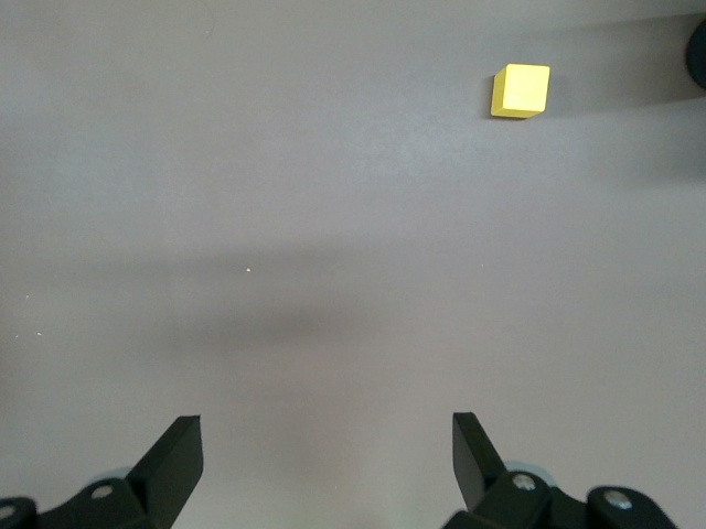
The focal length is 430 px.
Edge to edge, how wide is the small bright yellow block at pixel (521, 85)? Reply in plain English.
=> Looks like 61mm.
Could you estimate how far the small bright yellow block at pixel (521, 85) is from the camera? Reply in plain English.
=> 485mm.
